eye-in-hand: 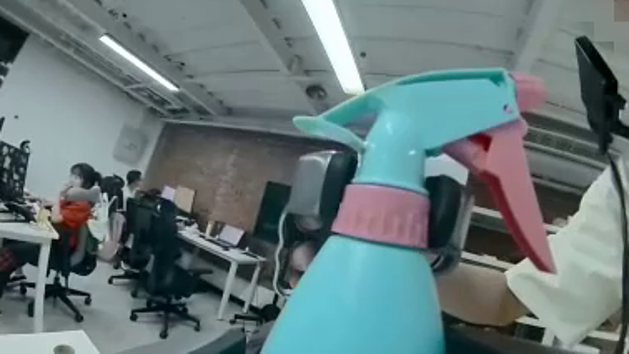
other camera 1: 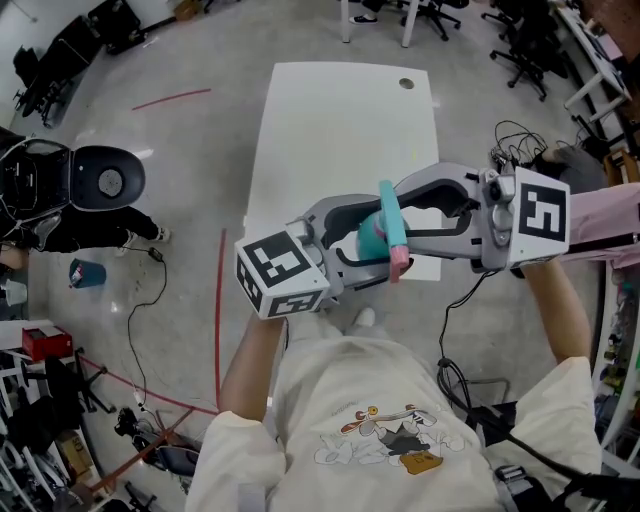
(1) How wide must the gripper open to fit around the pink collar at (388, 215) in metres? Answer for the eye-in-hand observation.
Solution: 0.017 metres
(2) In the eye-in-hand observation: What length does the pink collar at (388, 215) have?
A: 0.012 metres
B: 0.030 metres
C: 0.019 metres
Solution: B: 0.030 metres
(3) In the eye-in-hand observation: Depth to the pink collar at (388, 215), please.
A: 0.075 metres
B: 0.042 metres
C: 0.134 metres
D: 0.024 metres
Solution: A: 0.075 metres
